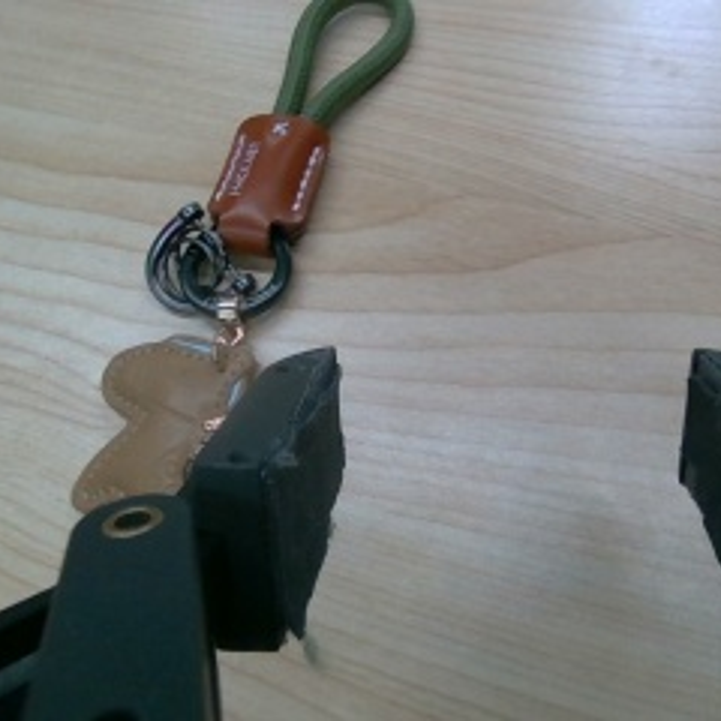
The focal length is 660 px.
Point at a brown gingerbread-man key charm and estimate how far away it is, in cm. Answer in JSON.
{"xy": [172, 383], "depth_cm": 14.8}
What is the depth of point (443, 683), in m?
0.126
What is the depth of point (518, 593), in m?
0.133
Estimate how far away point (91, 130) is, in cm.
18.7
